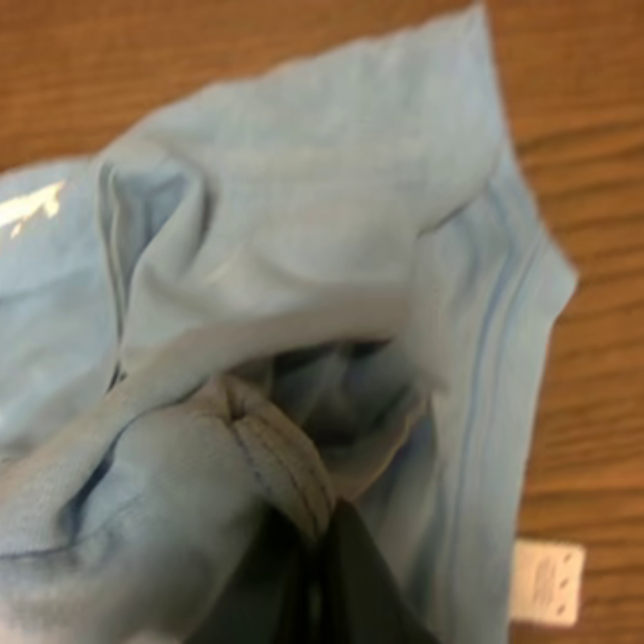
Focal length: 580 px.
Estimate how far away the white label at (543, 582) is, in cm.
19.6
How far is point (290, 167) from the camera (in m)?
0.195
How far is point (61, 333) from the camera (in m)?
0.188
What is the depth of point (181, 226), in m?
0.188
